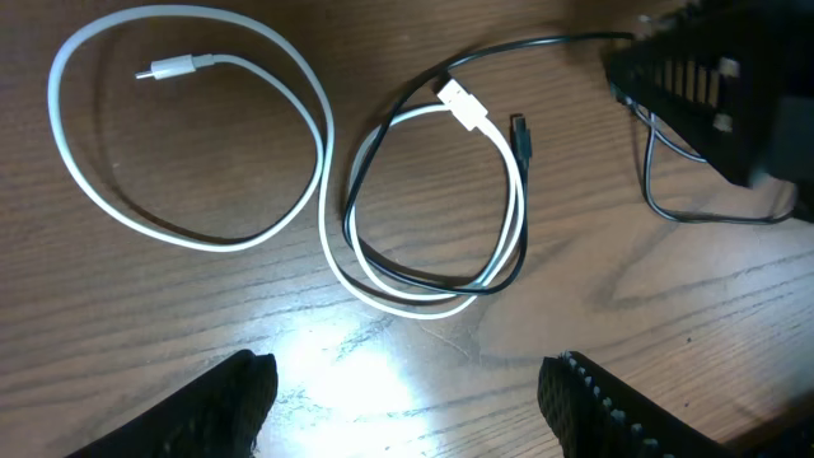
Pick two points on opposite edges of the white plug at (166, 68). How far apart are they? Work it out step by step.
Actual span ≈ 3.1 cm
Edge pixels: (137, 74), (212, 59)
Apparent span = √((212 − 137)² + (74 − 59)²) = 76 px
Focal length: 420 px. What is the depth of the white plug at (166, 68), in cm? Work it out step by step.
Depth = focal length × actual span ÷ apparent span = 420 × 3.1 ÷ 76 = 17.1 cm
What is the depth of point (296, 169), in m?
0.199
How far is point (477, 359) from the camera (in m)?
0.240
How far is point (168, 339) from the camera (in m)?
0.193
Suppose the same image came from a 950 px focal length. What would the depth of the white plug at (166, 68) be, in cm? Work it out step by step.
Depth = focal length × actual span ÷ apparent span = 950 × 3.1 ÷ 76 = 38.8 cm
